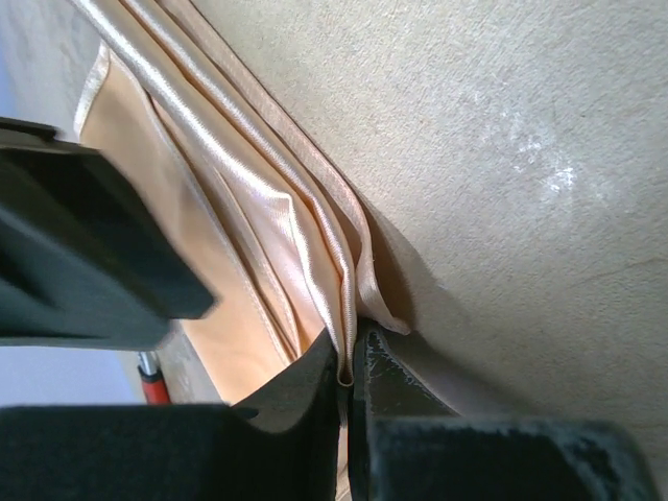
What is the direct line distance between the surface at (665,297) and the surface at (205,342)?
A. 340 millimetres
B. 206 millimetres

B

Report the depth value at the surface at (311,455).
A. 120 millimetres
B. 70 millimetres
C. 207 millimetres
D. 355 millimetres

B

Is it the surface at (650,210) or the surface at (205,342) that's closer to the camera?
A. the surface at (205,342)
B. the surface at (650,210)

B

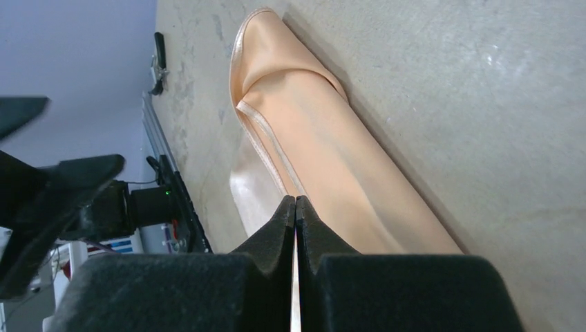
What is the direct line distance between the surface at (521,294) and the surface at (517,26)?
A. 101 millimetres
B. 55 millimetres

A

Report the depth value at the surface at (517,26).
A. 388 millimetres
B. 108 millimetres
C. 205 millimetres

B

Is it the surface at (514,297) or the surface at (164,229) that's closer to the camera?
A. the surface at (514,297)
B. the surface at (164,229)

A

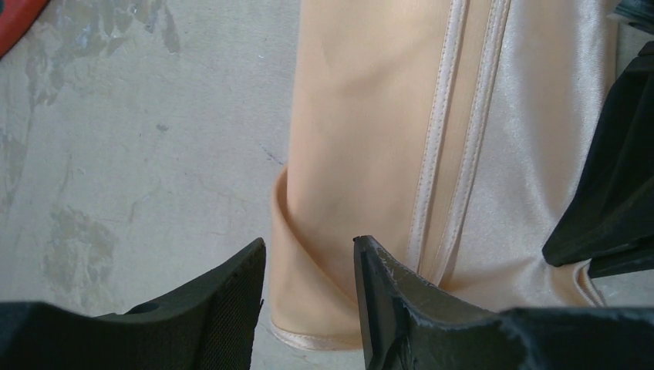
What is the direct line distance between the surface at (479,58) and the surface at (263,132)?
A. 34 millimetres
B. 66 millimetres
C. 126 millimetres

C

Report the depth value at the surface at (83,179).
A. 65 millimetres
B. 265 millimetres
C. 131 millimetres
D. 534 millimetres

B

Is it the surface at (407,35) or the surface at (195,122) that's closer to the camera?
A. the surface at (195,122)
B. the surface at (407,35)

B

